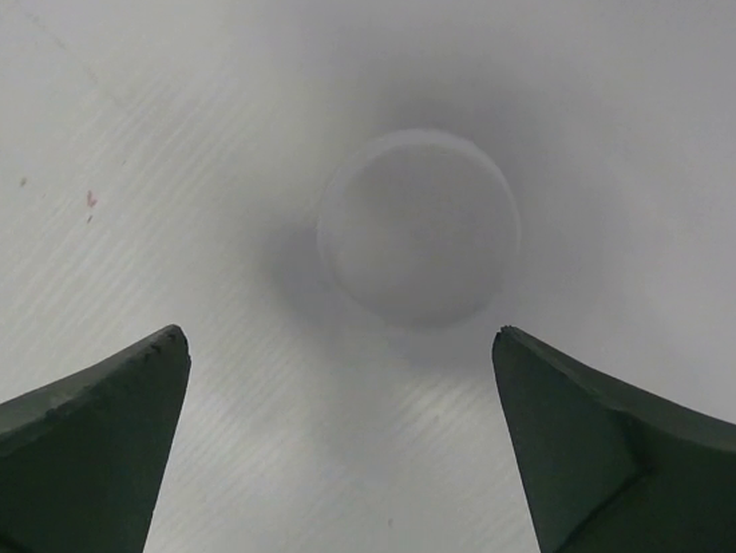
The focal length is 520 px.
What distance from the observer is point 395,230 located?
115mm

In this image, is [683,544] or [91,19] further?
[91,19]

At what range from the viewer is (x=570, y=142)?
186 mm

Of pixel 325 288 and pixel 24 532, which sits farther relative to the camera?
pixel 325 288

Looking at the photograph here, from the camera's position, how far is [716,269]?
0.190m

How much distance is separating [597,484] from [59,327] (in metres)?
0.194

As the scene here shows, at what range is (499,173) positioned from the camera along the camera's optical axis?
0.616ft

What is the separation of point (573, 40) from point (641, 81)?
0.091ft

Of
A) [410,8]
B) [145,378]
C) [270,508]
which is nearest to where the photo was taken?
[145,378]

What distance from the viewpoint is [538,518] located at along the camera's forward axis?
0.390 feet

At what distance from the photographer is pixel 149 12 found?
185mm

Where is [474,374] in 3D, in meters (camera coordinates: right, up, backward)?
(0.040, -0.036, -0.196)

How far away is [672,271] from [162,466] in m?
0.179

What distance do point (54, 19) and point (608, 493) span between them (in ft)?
0.745

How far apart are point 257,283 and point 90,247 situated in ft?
0.218

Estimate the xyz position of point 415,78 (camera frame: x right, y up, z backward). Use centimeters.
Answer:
(1.7, 7.0, -18.5)

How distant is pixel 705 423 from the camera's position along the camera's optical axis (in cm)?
8.3

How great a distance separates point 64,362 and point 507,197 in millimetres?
181

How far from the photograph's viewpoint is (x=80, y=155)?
0.191 meters

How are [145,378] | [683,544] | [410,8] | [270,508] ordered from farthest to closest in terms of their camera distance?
1. [270,508]
2. [410,8]
3. [145,378]
4. [683,544]

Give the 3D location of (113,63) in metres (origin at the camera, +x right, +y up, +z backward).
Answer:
(-0.094, 0.079, -0.188)

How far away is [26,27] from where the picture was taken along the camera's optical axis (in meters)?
0.187
